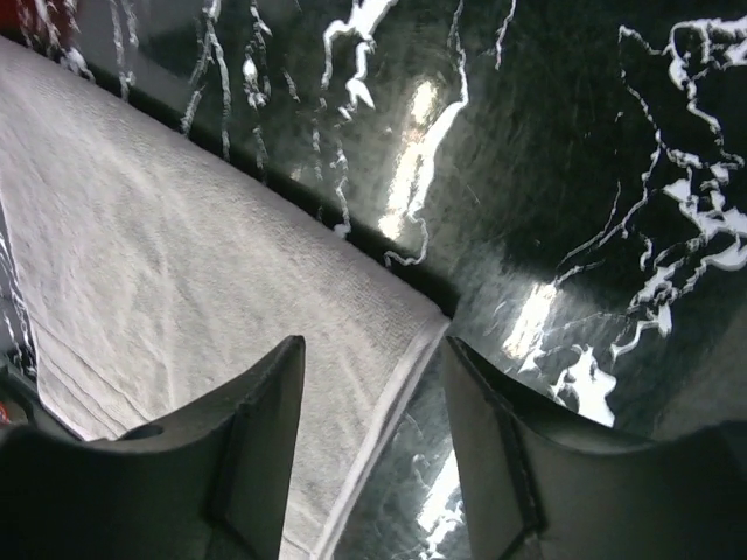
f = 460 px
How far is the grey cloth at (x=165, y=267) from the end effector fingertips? I'd put it at 0.180 m.
